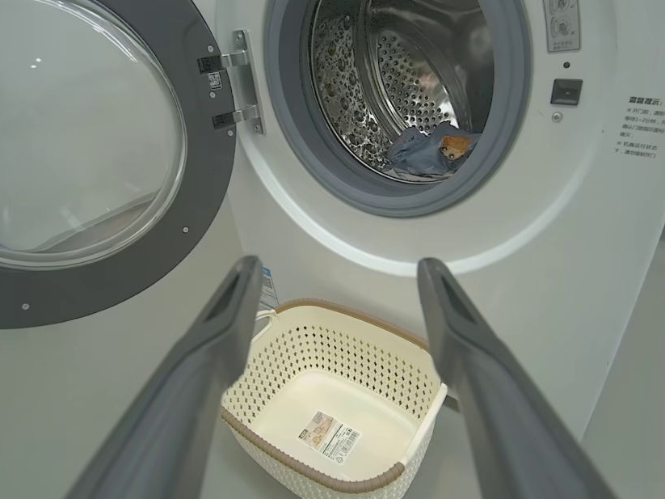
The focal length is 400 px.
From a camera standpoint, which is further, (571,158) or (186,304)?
(186,304)

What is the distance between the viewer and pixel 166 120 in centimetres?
41.2

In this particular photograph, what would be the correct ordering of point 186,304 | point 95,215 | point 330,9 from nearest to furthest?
1. point 95,215
2. point 330,9
3. point 186,304

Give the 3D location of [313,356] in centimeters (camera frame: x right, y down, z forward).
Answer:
(-3.1, 17.2, 65.0)

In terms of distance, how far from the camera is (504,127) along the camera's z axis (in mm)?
365

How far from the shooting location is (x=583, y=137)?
0.327 metres

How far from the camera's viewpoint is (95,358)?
73.0 centimetres

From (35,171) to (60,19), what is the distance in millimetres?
136

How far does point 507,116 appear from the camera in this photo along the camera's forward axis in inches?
14.13

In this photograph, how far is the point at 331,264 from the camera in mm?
580

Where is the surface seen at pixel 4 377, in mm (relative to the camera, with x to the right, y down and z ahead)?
(-606, 237, 708)

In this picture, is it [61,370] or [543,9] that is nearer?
[543,9]

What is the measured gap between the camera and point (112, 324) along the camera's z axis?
2.637 ft

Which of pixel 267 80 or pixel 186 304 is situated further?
pixel 186 304

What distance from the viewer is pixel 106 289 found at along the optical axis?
47.0 centimetres

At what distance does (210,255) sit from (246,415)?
504 millimetres

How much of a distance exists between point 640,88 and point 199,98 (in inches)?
16.93

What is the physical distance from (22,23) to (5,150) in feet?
0.358

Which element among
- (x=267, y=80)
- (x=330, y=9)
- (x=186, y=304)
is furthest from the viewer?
(x=186, y=304)

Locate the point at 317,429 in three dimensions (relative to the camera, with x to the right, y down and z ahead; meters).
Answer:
(-0.023, 0.260, 0.583)

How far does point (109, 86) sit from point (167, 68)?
76 millimetres

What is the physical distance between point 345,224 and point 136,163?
27.2cm

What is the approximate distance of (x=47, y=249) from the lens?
38.2cm
